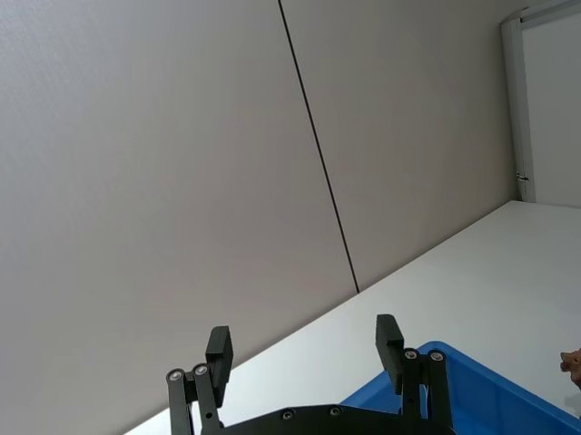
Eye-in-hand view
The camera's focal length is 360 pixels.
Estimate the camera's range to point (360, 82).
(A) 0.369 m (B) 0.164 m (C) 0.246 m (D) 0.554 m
D
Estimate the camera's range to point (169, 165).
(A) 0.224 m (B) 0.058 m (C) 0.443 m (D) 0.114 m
C
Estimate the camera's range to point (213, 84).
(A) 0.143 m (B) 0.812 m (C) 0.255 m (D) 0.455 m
D
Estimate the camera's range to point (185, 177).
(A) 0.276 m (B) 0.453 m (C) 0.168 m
B
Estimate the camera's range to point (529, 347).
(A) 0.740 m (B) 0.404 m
B
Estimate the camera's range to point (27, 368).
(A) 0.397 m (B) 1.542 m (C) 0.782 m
A
